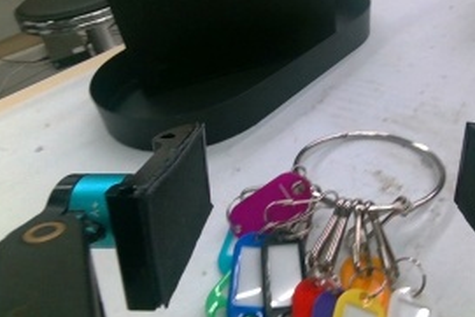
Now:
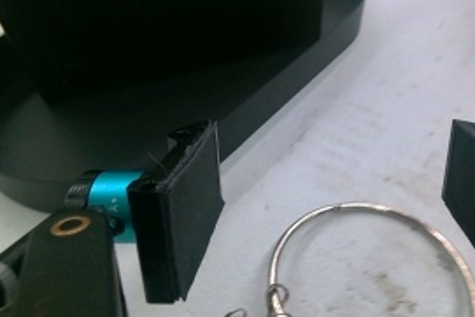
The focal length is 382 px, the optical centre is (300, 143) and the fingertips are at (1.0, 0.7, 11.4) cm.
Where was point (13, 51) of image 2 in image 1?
[128, 58]
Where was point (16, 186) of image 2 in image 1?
[127, 135]
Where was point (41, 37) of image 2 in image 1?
[145, 47]
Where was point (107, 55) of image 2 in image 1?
[186, 59]
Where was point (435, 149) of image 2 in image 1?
[425, 101]
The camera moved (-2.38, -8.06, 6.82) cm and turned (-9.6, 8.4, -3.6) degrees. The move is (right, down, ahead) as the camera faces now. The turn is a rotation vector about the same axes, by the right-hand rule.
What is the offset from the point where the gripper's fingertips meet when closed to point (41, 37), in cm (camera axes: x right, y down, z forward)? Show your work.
Same point in image 1: (145, 47)
Lens distortion: small
Corrected for the turn = (145, 47) rotated by (9.6, -8.4, 3.6) degrees = (72, -49)
Parallax in y = -49 - 37 = -86 px
Pixels from centre = -49 - 143 = -192 px
Depth = (focal length * move down - pixels from centre * move ahead) / parallax = (382 * (-8.06) - (-192) * 6.82) / (-86) = (-3078.92 - (-1309.44)) / (-86) = -1769.48 / (-86) = 20.6 cm
Right of the camera: about -14.1 cm
Down from the camera: about -5.8 cm
Offset = (right, down, depth) - fingertips = (-14.1, -5.8, 20.6) - (1.0, 0.7, 11.4) = (-15.1, -6.5, 9.2) cm
Between the fingers? no
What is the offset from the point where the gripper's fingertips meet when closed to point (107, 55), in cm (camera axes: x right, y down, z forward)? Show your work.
Same point in image 1: (186, 59)
Lens distortion: small
Corrected for the turn = (186, 59) rotated by (9.6, -8.4, 3.6) degrees = (121, -29)
Parallax in y = -29 - 55 = -84 px
Pixels from centre = -29 - 143 = -172 px
Depth = (focal length * move down - pixels from centre * move ahead) / parallax = (382 * (-8.06) - (-172) * 6.82) / (-84) = (-3078.92 - (-1173.04)) / (-84) = -1905.88 / (-84) = 22.7 cm
Right of the camera = (x - centre x) * depth / focal length = (107 - 300) * 22.7 / 382 = -11.5 cm
Down from the camera = (y - centre y) * depth / focal length = (55 - 143) * 22.7 / 382 = -5.2 cm
Offset = (right, down, depth) - fingertips = (-11.5, -5.2, 22.7) - (1.0, 0.7, 11.4) = (-12.5, -5.9, 11.3) cm
Between the fingers? no
